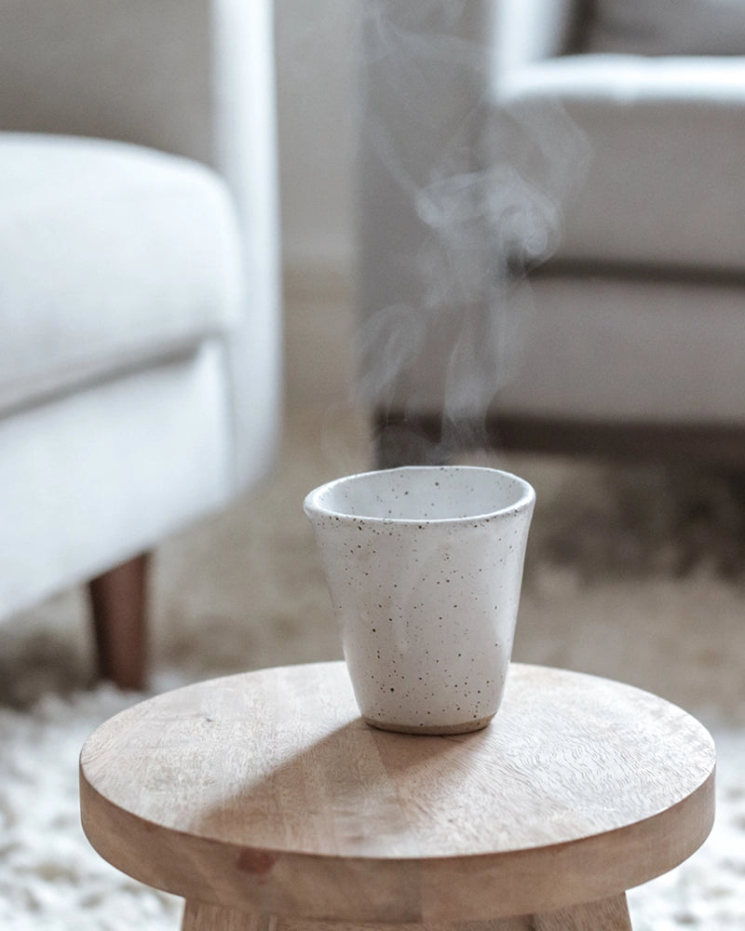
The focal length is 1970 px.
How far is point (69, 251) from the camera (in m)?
1.308
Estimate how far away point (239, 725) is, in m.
0.884
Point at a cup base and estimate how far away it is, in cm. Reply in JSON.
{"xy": [431, 727], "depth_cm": 88.0}
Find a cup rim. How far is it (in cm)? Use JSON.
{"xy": [351, 518], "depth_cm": 85.9}
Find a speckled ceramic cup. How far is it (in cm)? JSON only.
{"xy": [426, 588], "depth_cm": 85.8}
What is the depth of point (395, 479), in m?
0.946
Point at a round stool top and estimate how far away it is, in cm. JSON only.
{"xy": [397, 798], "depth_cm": 80.3}
